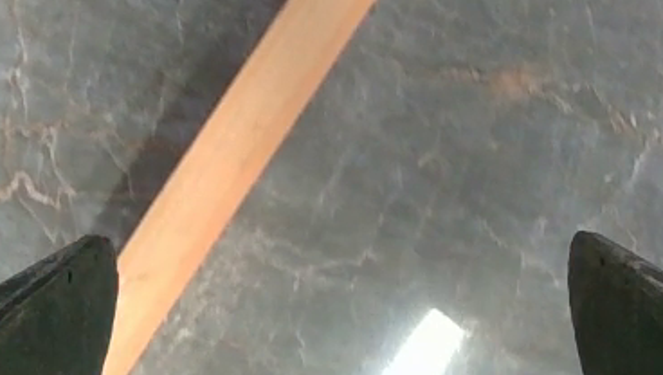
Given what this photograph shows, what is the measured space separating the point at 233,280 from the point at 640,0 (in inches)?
6.39

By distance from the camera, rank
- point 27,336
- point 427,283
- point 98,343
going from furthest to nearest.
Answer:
point 427,283 → point 98,343 → point 27,336

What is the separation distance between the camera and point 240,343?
0.809ft

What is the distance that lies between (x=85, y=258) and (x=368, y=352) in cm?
14.5

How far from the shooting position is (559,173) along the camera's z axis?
26.5cm

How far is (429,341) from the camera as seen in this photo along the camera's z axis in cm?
26.7

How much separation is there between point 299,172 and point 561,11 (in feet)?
0.33

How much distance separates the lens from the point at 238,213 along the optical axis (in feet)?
0.77

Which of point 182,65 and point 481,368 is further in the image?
point 481,368

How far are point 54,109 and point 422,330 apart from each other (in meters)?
0.14

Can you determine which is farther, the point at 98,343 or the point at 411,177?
the point at 411,177

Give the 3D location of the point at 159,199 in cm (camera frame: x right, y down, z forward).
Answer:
(-4.8, 0.3, 21.8)

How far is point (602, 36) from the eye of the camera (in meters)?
0.26

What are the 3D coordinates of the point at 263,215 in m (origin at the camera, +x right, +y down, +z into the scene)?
(-0.020, 0.008, 0.237)

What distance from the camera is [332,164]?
239 mm

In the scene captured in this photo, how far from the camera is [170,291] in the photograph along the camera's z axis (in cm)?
22.3

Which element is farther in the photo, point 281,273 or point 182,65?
point 281,273

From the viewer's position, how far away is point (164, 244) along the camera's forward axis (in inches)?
8.57

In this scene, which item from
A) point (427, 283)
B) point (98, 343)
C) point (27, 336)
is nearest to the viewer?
point (27, 336)

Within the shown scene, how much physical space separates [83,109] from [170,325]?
7.0cm

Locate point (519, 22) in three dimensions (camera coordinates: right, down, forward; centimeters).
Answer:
(6.0, -5.3, 24.5)

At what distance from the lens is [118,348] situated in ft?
0.74

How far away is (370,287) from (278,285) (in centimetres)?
3.1
